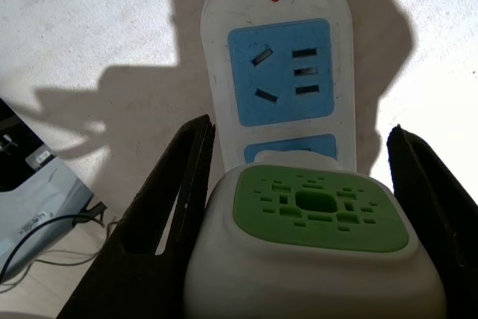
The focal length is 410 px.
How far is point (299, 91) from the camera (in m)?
0.152
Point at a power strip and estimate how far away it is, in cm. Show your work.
Position in the image: (274, 18)
Edge pixels: (206, 57), (352, 52)
Size in the image = sqrt((352 - 206)**2 + (57 - 52)**2) = 146 px
True size ~ 5.5 cm
Depth = focal length * true size / size in the image = 410 * 5.5 / 146 = 15.4 cm
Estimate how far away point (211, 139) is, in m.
0.123
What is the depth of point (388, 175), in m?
0.208
